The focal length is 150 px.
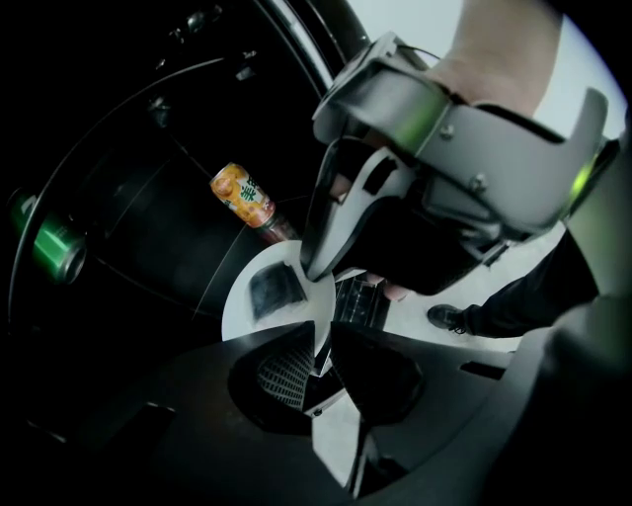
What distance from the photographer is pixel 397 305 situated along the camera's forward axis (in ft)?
2.10

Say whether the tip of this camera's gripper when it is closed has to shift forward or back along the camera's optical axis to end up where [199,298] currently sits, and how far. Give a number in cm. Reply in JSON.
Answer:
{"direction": "forward", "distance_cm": 12.7}

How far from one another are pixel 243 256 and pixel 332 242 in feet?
0.87

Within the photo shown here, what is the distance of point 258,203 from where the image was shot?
227 mm

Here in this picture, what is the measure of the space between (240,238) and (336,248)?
0.27 metres

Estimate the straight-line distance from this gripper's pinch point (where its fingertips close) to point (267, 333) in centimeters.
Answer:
6.2

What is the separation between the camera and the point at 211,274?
0.26 meters

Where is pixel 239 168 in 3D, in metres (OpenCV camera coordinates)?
(-0.121, -0.126, 0.195)

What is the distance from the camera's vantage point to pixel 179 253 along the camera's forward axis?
224 millimetres

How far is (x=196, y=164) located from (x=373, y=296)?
0.72 meters

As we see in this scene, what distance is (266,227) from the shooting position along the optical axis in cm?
25.9

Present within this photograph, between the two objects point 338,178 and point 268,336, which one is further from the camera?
point 338,178

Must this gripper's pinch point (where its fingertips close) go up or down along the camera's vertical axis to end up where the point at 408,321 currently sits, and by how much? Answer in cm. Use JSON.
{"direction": "down", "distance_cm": 27.0}

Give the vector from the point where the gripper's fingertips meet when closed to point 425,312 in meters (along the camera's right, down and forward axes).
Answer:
(0.480, 0.231, 0.461)

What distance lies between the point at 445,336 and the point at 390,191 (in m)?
0.76

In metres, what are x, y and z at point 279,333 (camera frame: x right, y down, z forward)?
(-0.017, 0.036, 0.060)

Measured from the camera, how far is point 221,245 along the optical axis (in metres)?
0.28

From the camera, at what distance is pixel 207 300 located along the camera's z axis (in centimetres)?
24.6

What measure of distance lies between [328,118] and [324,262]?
0.341ft

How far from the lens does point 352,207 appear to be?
9.4cm

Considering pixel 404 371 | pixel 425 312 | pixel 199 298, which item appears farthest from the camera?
pixel 425 312

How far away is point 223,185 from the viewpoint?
0.19 m

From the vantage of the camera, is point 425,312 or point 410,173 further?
point 425,312

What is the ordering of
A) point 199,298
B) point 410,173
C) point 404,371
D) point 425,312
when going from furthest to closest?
1. point 425,312
2. point 199,298
3. point 410,173
4. point 404,371

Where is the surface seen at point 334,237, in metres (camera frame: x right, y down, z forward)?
(0.011, -0.009, 0.104)

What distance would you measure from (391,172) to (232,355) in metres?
0.12

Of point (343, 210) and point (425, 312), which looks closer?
point (343, 210)
